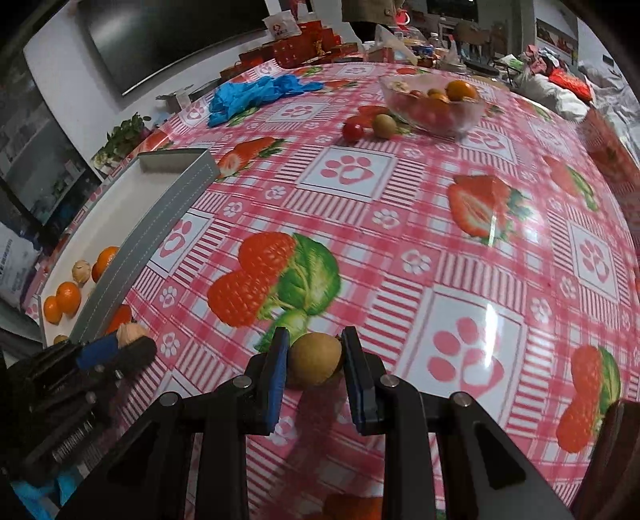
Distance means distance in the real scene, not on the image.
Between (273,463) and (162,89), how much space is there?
2191 mm

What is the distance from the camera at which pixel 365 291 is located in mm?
142

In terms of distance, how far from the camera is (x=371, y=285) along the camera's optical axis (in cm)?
14.3

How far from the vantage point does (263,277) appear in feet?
0.53

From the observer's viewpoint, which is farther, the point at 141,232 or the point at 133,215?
the point at 133,215

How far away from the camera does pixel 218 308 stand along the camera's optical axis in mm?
156

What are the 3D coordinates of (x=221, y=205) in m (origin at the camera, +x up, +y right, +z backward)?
(0.063, -0.086, -0.212)

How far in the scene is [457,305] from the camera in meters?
0.12

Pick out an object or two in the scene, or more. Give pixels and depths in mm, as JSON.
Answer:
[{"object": "tray wall", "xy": [160, 224], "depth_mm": 199}, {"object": "gloves", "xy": [256, 96], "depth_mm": 333}, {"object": "bowl", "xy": [433, 106], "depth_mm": 177}, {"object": "tomato", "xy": [353, 130], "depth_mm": 212}, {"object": "smooth brown round fruit", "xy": [315, 359], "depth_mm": 100}]

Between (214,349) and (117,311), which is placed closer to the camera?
(214,349)

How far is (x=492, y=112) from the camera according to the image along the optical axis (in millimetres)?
234

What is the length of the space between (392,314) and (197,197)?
0.712ft

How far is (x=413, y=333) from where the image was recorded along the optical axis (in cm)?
12.3

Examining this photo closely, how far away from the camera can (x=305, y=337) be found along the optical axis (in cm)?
10.6

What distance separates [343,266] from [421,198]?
8.5 cm

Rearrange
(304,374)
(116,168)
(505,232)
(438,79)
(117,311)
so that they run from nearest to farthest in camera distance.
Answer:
1. (304,374)
2. (505,232)
3. (117,311)
4. (438,79)
5. (116,168)

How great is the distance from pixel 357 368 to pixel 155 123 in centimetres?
209.7

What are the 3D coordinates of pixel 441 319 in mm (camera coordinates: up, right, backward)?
(-26, 71, -122)
